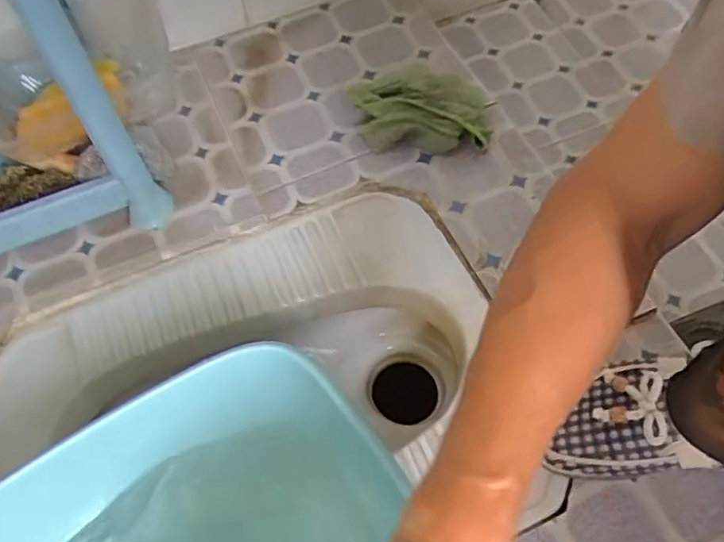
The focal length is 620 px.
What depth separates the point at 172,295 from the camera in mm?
640

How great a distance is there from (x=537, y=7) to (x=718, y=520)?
2.559ft

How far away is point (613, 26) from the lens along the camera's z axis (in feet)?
3.083

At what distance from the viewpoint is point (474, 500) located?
29.5 centimetres

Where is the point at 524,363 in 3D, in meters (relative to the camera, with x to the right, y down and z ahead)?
(0.084, 0.048, 0.318)

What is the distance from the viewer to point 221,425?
489 mm

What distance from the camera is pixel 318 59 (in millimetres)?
803

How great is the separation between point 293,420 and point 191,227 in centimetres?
27.5

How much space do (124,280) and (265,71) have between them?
13.22 inches

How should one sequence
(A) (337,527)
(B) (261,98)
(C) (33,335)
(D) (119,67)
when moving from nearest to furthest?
(A) (337,527), (C) (33,335), (D) (119,67), (B) (261,98)

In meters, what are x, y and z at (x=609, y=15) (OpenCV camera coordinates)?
(0.385, -0.397, 0.958)

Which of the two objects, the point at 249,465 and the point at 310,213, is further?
the point at 310,213

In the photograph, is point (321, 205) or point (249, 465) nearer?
point (249, 465)

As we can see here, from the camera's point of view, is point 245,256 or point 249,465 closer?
point 249,465

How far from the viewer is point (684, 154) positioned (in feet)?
0.918

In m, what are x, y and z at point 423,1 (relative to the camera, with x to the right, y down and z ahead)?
(0.088, -0.386, 0.880)

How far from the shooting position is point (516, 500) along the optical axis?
0.969ft

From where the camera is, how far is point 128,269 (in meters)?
0.647

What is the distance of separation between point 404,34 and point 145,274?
469 millimetres

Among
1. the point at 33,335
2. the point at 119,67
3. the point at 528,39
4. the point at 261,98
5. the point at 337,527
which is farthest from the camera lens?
the point at 528,39

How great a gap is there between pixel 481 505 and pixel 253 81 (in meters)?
0.642

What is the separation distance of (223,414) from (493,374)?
24.6cm

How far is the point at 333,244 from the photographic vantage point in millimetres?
653
